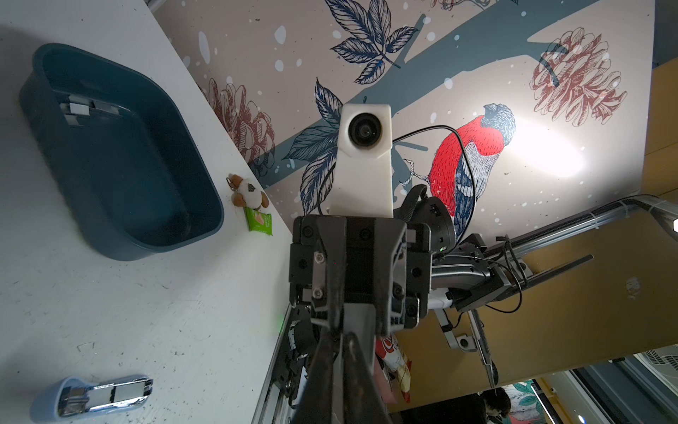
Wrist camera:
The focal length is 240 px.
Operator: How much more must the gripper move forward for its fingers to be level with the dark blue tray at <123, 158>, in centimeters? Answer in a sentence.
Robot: Ignoring sideways offset, the dark blue tray at <123, 158> is ahead of the fingertips along the tool axis by 27.6 cm.
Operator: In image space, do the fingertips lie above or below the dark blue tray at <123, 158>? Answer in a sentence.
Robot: The fingertips appear below the dark blue tray at <123, 158> in the camera image.
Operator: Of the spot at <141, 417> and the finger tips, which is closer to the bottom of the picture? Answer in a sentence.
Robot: The spot at <141, 417> is closer to the bottom edge than the finger tips.
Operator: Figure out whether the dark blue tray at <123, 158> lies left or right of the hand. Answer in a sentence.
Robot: To line up with the dark blue tray at <123, 158>, the gripper must shift left.
